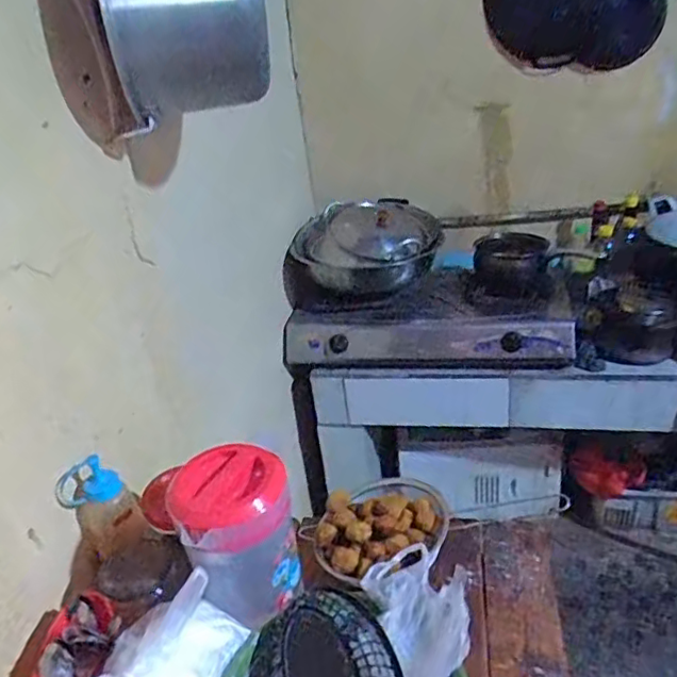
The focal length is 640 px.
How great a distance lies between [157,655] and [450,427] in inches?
46.06

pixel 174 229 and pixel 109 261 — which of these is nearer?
pixel 109 261

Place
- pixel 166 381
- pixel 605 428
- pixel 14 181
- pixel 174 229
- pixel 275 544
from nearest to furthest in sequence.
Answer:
pixel 275 544, pixel 14 181, pixel 166 381, pixel 605 428, pixel 174 229

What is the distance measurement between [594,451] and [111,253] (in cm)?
129.3

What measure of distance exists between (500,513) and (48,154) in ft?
5.078

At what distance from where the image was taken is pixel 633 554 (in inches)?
69.19

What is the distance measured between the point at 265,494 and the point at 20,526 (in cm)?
28.8

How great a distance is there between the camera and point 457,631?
0.615 m

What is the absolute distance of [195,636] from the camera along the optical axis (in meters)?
0.642

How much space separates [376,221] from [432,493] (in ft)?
3.538

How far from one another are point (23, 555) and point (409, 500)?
0.468 metres

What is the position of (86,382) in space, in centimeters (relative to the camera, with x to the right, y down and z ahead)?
(-34.3, 6.0, 86.6)

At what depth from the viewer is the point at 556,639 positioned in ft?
2.436

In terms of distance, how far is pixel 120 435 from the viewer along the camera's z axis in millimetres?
910

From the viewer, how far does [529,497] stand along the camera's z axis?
6.018 feet

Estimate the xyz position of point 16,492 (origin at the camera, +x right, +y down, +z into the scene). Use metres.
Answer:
(-0.362, 0.173, 0.714)

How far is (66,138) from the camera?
848 mm

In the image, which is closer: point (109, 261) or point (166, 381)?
point (109, 261)

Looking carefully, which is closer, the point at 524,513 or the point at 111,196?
the point at 111,196

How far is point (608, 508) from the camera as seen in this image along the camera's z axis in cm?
181.0

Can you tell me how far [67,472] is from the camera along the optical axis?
2.597 feet

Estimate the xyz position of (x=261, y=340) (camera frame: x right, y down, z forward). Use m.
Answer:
(-0.204, 0.004, 1.680)

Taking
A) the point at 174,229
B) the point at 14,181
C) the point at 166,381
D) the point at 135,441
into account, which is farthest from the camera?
the point at 174,229
